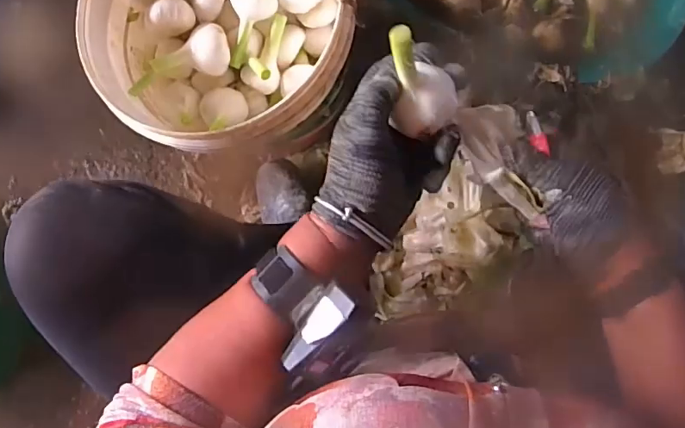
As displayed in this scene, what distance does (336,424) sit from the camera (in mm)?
271

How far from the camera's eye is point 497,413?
0.274 metres

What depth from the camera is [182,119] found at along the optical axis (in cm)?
53.2

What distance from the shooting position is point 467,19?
0.649 metres

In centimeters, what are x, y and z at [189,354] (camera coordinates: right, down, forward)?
(-10.0, 9.9, 34.7)

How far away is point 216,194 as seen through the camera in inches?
31.08

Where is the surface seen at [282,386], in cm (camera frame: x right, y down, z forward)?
(-3.6, 12.0, 35.5)

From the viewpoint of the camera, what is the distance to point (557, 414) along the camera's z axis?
27.8 centimetres

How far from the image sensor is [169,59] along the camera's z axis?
56.6 centimetres

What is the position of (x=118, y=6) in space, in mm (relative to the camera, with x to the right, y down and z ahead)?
(-261, -245, 553)

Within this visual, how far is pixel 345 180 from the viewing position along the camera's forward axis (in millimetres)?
354

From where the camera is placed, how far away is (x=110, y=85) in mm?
500
